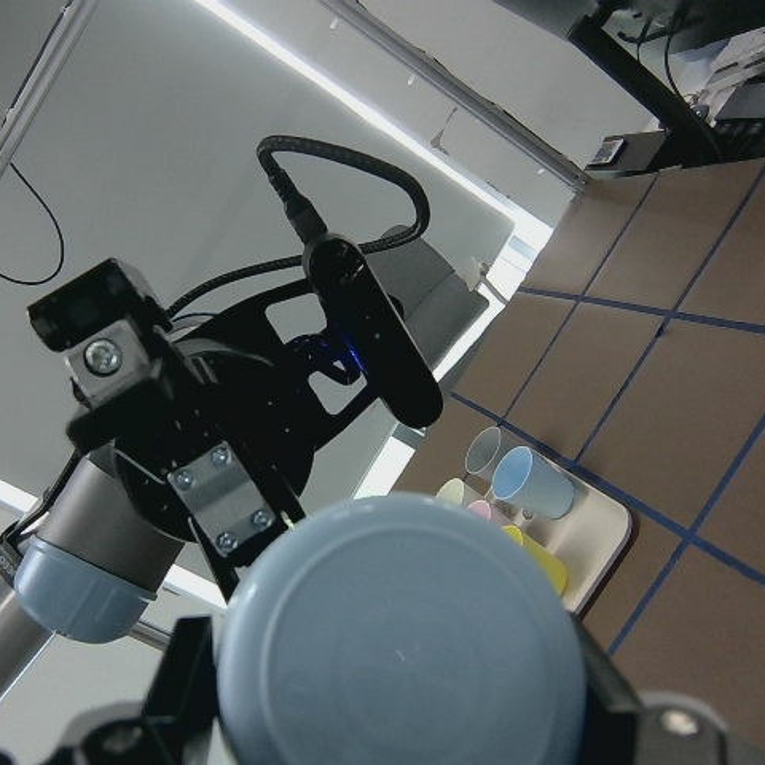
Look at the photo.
Need to know how long the cup at <528, 482> is before moving on. (in cm) Round it. Reply in plain English. Answer: Around 10 centimeters long.
Find the true width of the cup at <528, 482>. (in cm) Round it. Reply in plain English. Answer: About 7 centimeters, judging by the image.
